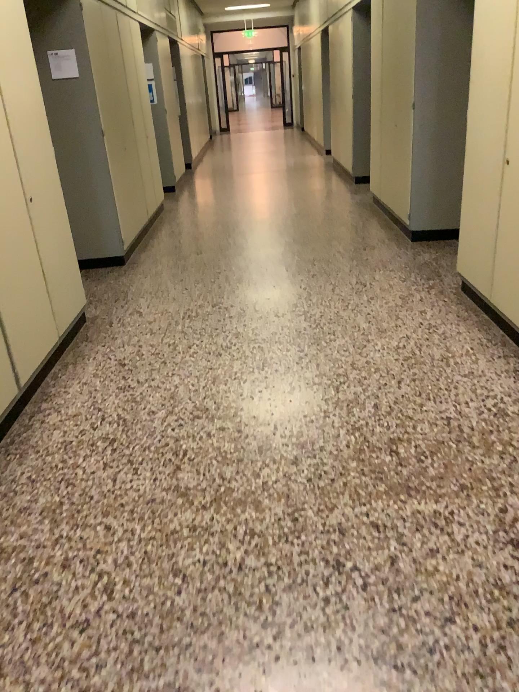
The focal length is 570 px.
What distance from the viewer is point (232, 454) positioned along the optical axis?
2.49 metres

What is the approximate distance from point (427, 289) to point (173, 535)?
2780 mm

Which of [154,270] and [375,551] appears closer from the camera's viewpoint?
[375,551]

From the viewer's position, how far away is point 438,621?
1642 mm

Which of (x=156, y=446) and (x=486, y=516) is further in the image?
(x=156, y=446)

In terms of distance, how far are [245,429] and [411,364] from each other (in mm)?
1012

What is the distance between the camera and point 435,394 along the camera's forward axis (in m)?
2.79

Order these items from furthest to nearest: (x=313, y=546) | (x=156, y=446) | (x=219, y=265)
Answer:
(x=219, y=265)
(x=156, y=446)
(x=313, y=546)

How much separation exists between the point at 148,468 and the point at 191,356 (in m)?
1.07

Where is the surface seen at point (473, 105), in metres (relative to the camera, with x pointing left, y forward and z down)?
(-1.22, 3.25, -1.32)

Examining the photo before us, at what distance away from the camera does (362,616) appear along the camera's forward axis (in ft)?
5.51

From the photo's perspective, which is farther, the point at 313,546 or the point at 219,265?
the point at 219,265

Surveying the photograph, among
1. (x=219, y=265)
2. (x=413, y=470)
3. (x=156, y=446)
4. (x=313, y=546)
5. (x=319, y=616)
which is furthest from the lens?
(x=219, y=265)

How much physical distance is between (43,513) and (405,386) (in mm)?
1758

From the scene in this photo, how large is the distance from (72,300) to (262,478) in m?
1.96

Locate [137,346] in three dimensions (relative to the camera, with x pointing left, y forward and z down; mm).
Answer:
(761, 3623, 48)

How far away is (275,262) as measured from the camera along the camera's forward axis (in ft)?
16.2

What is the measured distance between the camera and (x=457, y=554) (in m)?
1.86

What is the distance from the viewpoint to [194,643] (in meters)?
1.64

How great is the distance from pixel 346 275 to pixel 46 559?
3.17 meters

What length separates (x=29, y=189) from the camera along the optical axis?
3062 millimetres

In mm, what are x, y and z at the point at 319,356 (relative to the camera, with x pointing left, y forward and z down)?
(-347, 3277, 105)

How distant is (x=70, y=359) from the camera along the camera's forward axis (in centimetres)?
351
